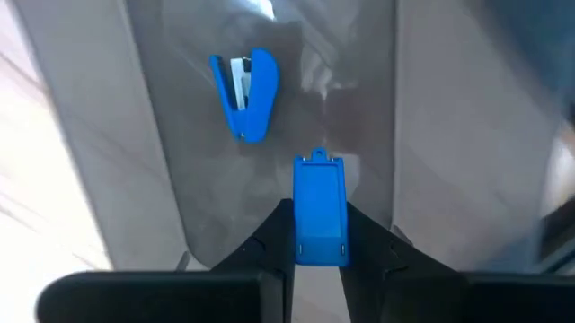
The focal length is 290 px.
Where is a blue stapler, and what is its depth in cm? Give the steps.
Position in the image: (246, 101)
Edge pixels: (241, 57), (264, 136)
Size in the image = √((264 - 241)² + (136 - 57)²) = 82 px
Real size ≈ 3.4 cm
Distance = focal length × real size / size in the image = 290 × 3.4 / 82 = 12.0 cm
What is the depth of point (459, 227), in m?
0.174
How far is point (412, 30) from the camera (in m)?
0.135
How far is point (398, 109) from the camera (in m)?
0.147
